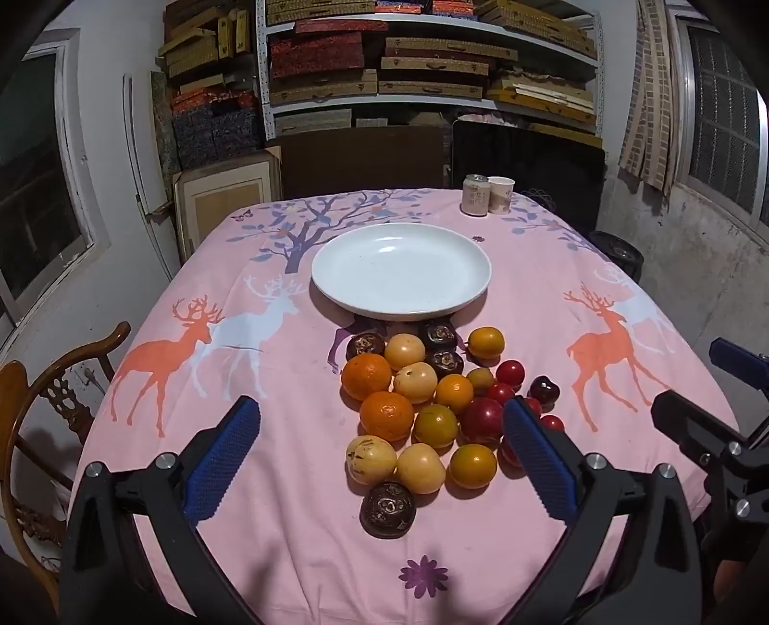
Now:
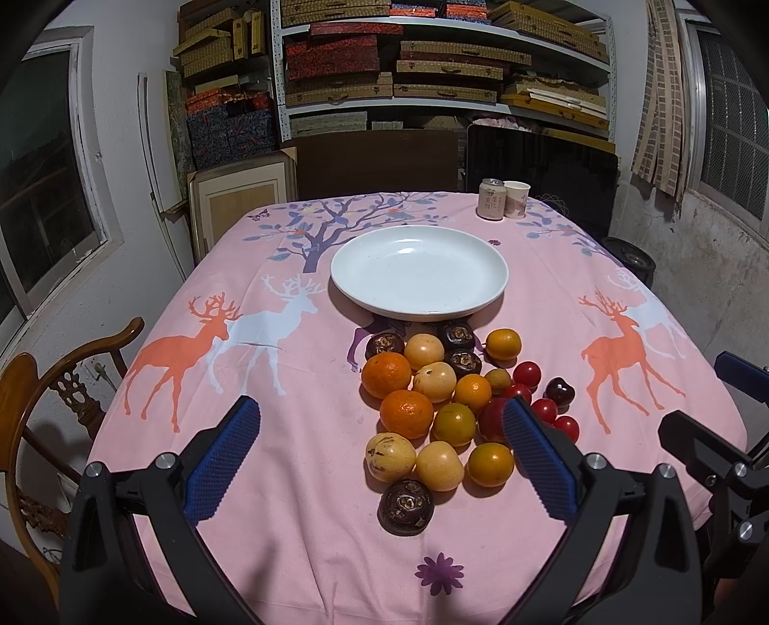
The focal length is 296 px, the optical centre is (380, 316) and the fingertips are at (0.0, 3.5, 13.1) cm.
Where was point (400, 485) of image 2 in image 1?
[381, 488]
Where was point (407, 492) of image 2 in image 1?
[388, 495]
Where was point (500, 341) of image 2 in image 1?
[483, 339]
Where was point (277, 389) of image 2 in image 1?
[259, 392]
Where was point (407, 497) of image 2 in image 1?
[388, 500]
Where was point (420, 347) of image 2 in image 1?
[401, 347]
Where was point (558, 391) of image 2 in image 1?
[542, 390]
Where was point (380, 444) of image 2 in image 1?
[360, 447]
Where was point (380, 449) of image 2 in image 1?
[360, 452]
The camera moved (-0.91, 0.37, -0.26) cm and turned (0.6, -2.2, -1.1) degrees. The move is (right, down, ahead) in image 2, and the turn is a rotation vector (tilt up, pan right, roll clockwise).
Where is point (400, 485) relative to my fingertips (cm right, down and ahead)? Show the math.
Same point in image 1: (381, 488)
Lens distortion: too large to triangulate
Estimated depth ~ 19.3 cm
Right of the camera ~ 1.5 cm
Down from the camera ~ 12.5 cm
From the fingertips = (right, down, depth) - fingertips = (1.5, 12.5, 19.3) - (0.0, 3.5, 13.1) = (1.5, 9.0, 6.2) cm
Between the fingers? no
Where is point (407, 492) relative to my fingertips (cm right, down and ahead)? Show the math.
Same point in image 1: (388, 495)
Lens distortion: too large to triangulate
Estimated depth ~ 18.8 cm
Right of the camera ~ 2.0 cm
Down from the camera ~ 12.7 cm
From the fingertips = (right, down, depth) - fingertips = (2.0, 12.7, 18.8) - (0.0, 3.5, 13.1) = (2.0, 9.2, 5.7) cm
Between the fingers? no
